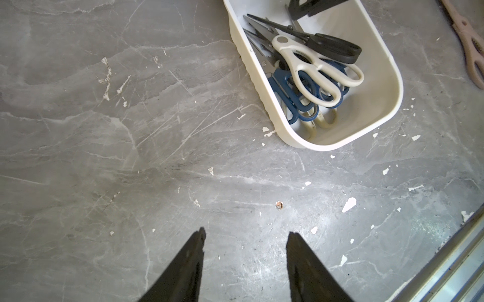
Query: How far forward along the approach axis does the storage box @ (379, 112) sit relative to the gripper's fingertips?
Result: Looking down the gripper's axis, the fingertips are behind the storage box @ (379, 112) by 143 mm.
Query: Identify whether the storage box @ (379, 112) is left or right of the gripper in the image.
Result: Aligning the TCP with the storage box @ (379, 112) requires a shift to the right.
